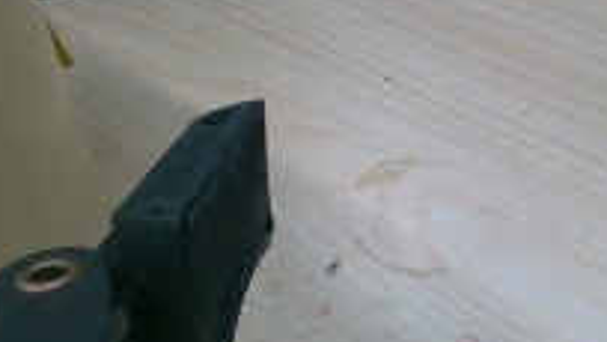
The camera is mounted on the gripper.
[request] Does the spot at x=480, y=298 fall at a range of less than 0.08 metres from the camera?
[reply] No
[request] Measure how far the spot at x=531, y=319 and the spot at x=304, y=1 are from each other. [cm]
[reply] Best guess: 16.5 centimetres.
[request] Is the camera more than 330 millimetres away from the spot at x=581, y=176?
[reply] No
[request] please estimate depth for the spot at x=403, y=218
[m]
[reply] Approximately 0.207 metres.
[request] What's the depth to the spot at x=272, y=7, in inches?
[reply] About 11.0 inches.
